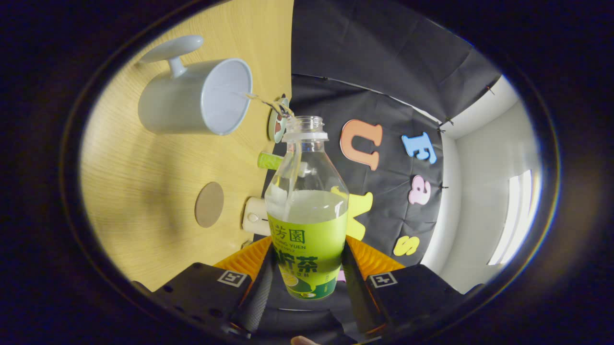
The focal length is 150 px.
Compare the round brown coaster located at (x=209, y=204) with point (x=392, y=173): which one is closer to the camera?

round brown coaster located at (x=209, y=204)

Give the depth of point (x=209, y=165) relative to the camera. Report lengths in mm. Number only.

261

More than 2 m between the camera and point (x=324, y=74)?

No

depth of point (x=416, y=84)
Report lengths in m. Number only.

0.68

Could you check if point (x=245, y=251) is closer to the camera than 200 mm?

Yes

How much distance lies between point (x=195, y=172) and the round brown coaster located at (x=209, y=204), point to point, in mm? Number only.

107

